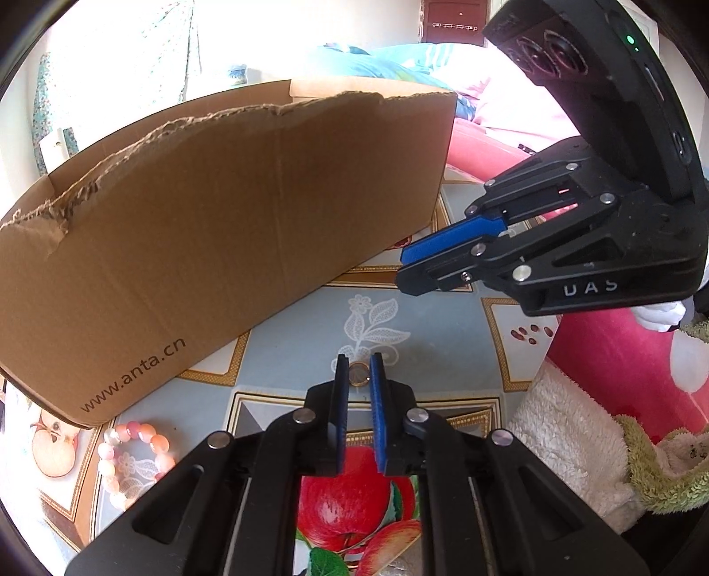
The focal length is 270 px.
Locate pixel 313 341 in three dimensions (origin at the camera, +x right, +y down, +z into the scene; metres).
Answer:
(-0.021, 0.021, 0.133)

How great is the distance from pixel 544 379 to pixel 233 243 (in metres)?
0.172

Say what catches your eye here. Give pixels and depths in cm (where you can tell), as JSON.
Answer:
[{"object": "small gold ring", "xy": [358, 370]}, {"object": "white fluffy towel", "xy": [566, 443], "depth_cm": 9.9}, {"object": "brown cardboard box", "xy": [222, 222], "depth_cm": 8.8}]

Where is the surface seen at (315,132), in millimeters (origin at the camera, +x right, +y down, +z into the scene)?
(-15, -63, 89)

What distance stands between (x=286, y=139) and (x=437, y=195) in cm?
13.4

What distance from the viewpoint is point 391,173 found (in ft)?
0.445

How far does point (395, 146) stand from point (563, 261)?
0.098 m

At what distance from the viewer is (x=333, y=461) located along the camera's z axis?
0.210ft

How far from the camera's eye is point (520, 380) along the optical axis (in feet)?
0.399

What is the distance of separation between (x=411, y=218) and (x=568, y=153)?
11.3 centimetres

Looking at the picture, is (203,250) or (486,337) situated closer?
(203,250)

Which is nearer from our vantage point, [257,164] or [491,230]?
[257,164]

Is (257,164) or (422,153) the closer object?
(257,164)

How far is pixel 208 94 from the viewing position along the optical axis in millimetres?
180

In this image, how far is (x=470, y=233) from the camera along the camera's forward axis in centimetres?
12.0

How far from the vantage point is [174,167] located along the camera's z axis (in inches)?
2.43

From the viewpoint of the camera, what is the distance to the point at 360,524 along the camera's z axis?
0.254 ft

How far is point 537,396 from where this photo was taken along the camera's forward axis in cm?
11.7
